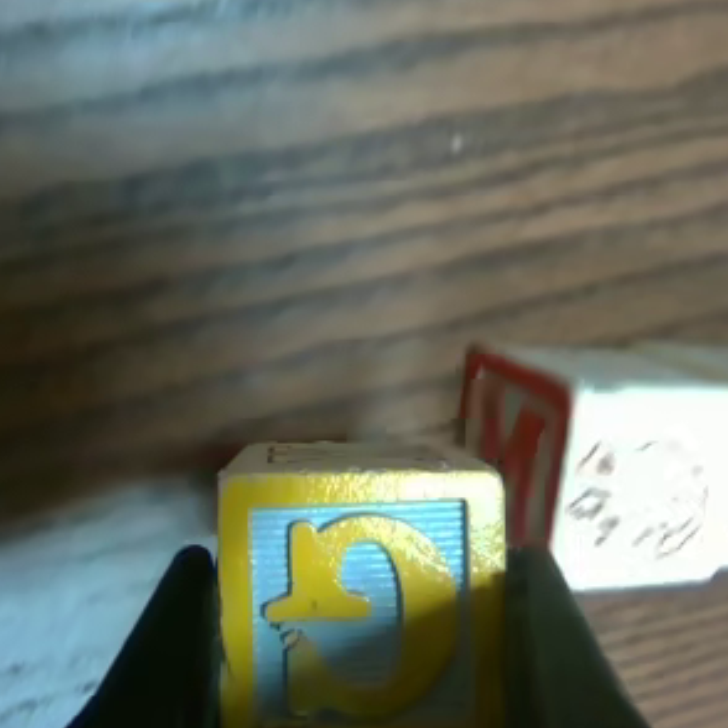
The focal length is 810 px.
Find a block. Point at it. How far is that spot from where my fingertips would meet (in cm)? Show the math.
Where the fingertips would meet: at (340, 596), depth ≈ 9.5 cm
Block: at (360, 521), depth ≈ 7.7 cm
Ahead = object depth − fingertip depth = 7.7 − 9.5 = -1.8 cm
Right of the fingertips ≈ 0.2 cm
Down from the fingertips ≈ -1.4 cm
Distance = √(ahead² + right² + down²) = √((-1.8)² + 0.2² + (-1.4)²) = 2.3 cm
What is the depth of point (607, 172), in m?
0.14
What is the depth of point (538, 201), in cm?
13.3
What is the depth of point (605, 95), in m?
0.13
